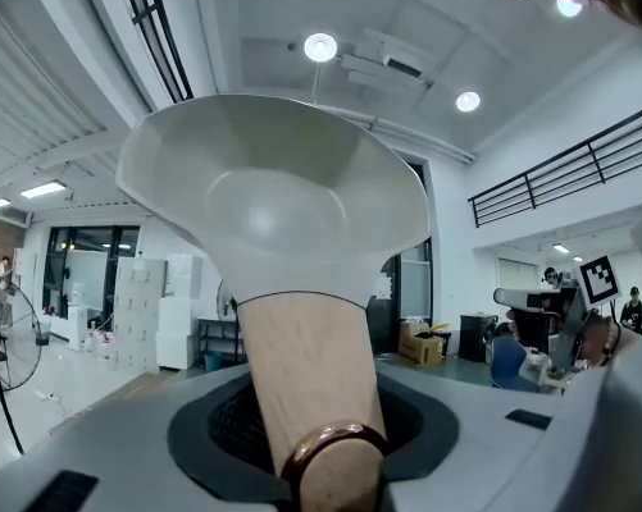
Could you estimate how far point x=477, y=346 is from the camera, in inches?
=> About 115.9 in
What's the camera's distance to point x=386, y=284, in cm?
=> About 412.5 cm
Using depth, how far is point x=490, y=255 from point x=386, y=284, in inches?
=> About 144.1 in
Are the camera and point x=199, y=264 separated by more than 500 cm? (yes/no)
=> No
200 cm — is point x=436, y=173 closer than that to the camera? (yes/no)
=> No
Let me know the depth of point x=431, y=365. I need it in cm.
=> About 295.0 cm
